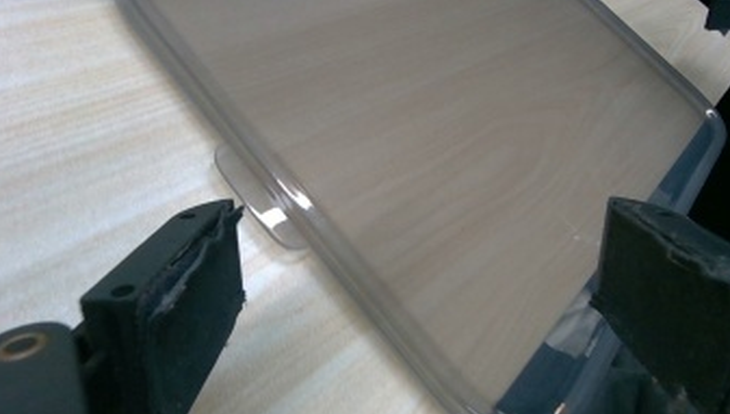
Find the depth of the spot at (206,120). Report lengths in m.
Its depth is about 0.162 m.
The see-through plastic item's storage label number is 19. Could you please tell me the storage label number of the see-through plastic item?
Number 19
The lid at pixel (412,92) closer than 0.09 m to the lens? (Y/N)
N
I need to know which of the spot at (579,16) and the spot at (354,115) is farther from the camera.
The spot at (579,16) sits farther back.
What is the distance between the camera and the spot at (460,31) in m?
Looks like 0.254 m.
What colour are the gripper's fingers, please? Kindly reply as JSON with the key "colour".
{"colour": "black"}
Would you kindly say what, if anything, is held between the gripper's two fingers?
Nothing is being held
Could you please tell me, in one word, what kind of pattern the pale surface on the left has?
Woodgrain
